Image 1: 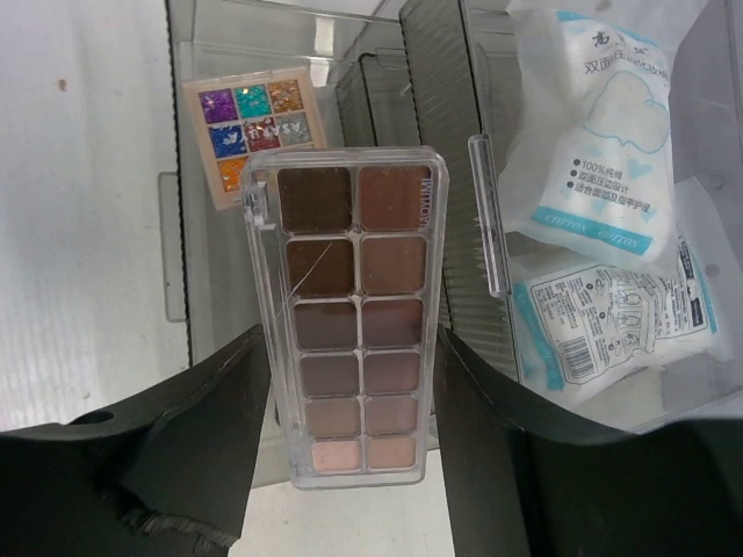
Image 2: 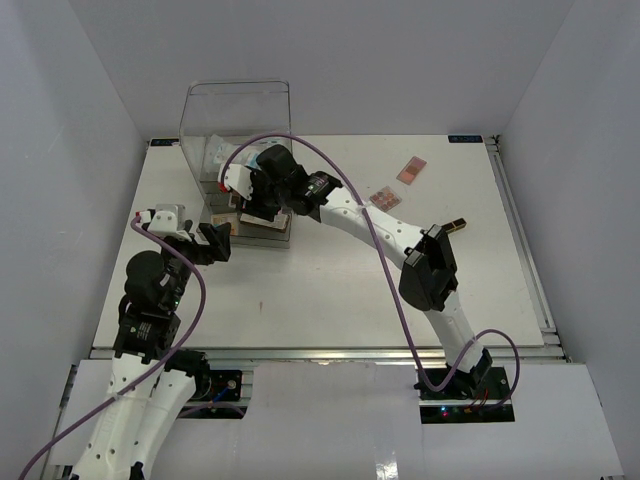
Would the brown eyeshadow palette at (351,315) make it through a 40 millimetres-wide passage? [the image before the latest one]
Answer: Nope
